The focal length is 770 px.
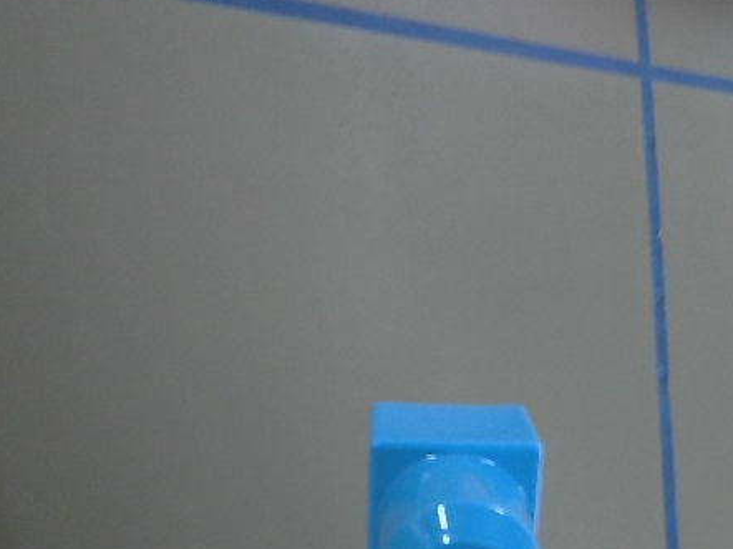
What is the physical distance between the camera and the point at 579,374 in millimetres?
433

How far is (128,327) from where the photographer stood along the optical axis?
0.34 metres

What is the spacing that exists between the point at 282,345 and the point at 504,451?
0.21m

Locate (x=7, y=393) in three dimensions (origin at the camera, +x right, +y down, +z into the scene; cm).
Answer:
(-14.4, 4.8, 31.4)

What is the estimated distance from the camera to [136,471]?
0.33 m

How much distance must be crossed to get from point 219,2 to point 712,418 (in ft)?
1.22

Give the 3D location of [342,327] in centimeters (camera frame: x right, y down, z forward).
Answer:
(-1.2, 2.6, 37.7)

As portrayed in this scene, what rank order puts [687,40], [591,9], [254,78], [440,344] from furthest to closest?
1. [687,40]
2. [591,9]
3. [440,344]
4. [254,78]

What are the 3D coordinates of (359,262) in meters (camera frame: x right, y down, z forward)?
(-0.004, -0.006, 0.385)

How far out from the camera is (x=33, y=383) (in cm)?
31.8

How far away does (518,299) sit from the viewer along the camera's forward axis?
1.382 feet

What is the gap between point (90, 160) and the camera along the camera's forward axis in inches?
13.30

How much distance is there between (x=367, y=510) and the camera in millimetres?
371

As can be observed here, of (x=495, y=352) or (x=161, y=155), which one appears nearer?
(x=161, y=155)

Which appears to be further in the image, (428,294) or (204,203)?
(428,294)

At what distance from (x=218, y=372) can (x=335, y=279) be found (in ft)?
0.24

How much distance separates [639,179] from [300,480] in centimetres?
27.1

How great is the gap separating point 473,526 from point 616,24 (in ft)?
1.33

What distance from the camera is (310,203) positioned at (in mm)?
377

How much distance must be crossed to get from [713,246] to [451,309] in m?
0.20

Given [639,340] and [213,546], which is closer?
[213,546]

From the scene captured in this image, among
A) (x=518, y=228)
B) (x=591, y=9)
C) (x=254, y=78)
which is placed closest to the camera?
(x=254, y=78)

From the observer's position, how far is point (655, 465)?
449 millimetres
